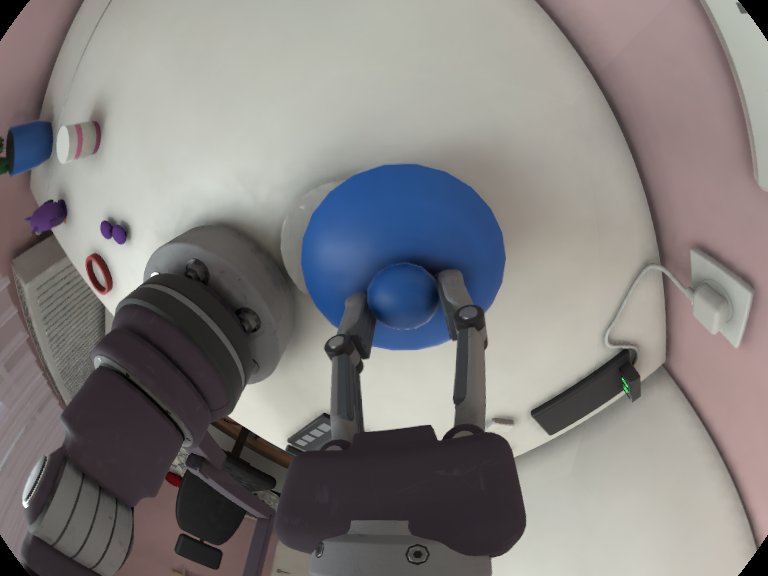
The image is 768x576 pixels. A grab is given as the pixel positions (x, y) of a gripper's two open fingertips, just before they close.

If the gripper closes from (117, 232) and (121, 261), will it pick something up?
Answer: No

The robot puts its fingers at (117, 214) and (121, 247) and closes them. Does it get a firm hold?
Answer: Yes

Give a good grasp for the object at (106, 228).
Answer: [[114, 209], [122, 251]]

